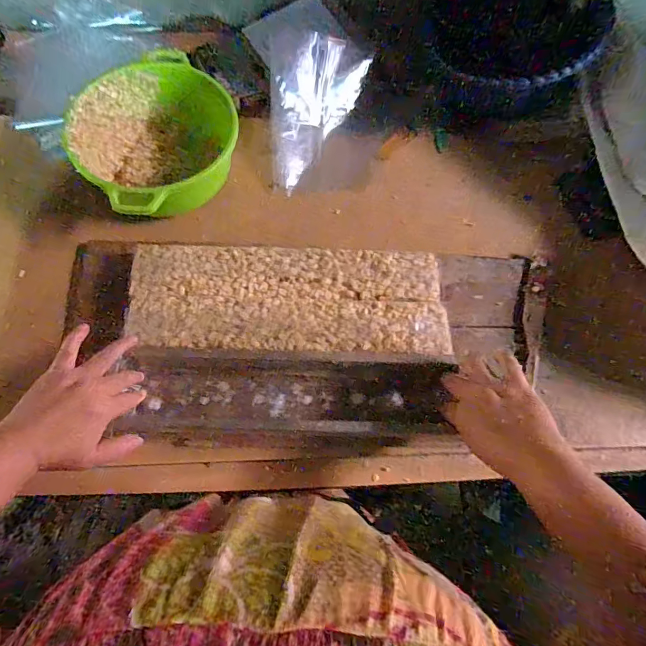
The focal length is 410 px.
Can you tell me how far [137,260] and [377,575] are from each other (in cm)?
41.7

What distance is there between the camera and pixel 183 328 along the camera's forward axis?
455mm

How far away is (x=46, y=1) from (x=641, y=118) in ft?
3.03

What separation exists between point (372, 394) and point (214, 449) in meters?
0.19

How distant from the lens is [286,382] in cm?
47.8

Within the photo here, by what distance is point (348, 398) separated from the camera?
1.590ft

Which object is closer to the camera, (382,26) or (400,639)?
(400,639)

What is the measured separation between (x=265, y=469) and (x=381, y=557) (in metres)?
0.26

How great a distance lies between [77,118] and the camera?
1.603 ft

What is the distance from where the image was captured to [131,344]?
0.43m

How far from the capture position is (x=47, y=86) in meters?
0.71

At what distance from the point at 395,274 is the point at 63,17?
697mm

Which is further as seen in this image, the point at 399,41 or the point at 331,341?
the point at 399,41

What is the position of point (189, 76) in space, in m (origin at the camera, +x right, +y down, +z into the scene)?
(-0.183, -0.337, 0.541)

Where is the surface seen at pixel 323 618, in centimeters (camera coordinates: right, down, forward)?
(0.0, 13.9, 19.6)

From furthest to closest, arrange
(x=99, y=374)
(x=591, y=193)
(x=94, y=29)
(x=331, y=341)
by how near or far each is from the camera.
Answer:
(x=94, y=29) → (x=591, y=193) → (x=331, y=341) → (x=99, y=374)

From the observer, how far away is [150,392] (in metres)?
0.46

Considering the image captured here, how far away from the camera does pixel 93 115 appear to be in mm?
514

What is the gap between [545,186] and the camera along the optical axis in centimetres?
60.4

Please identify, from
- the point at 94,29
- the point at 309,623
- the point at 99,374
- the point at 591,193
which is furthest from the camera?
the point at 94,29

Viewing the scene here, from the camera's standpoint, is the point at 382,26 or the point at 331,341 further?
the point at 382,26

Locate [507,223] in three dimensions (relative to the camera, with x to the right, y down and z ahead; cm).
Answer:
(26.0, -14.3, 59.9)

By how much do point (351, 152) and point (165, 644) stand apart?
24.14 inches
